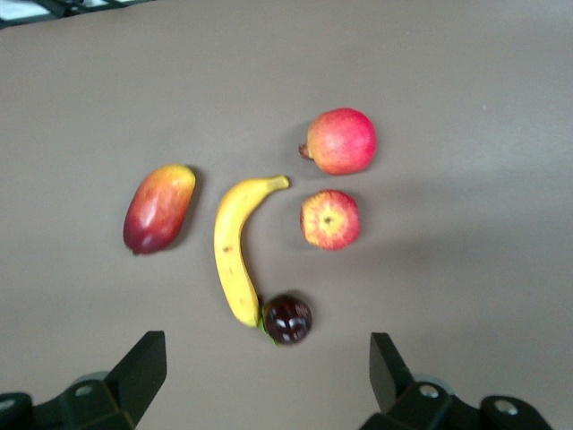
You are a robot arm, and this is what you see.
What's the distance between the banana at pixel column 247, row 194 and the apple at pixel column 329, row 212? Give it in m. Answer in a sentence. Taking depth into account, the banana at pixel column 247, row 194 and the apple at pixel column 329, row 212 are 0.101 m apart.
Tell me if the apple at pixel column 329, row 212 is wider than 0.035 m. Yep
